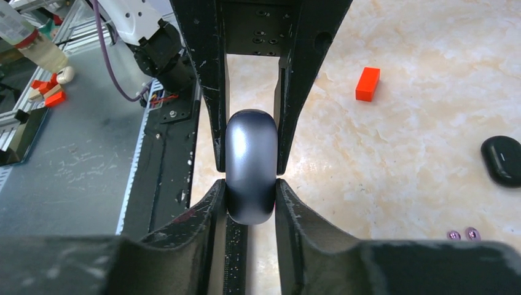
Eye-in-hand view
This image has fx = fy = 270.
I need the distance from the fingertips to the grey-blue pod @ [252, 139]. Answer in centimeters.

approximately 3.2 centimeters

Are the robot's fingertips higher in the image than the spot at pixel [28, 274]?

yes

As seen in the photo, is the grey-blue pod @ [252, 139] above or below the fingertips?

above

